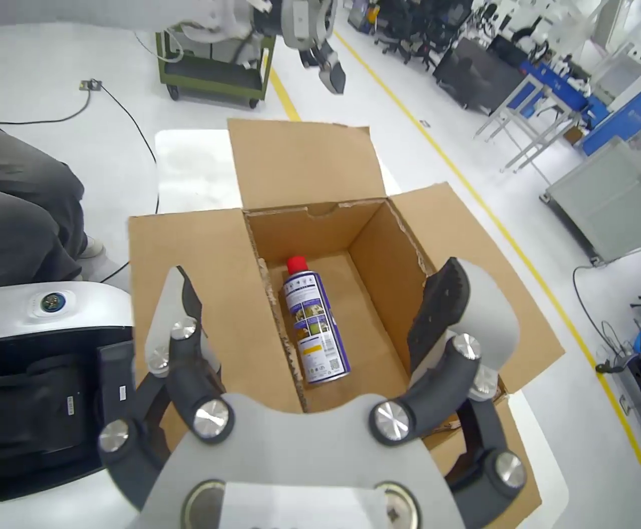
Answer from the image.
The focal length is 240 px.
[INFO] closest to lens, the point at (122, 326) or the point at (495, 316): point at (495, 316)
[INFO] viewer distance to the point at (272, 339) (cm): 23
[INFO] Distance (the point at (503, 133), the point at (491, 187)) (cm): 171
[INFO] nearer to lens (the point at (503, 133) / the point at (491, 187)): point at (491, 187)
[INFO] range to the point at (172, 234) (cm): 24
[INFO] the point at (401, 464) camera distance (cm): 5
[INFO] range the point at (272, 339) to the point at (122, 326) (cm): 53
